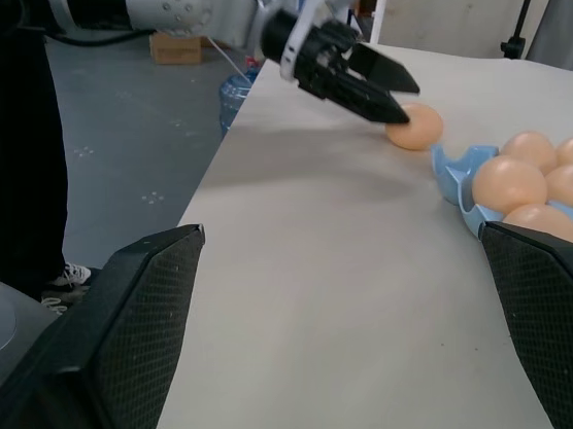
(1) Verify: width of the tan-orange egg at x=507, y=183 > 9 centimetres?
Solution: No
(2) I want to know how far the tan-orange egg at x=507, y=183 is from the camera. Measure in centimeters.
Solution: Approximately 23.9 centimetres
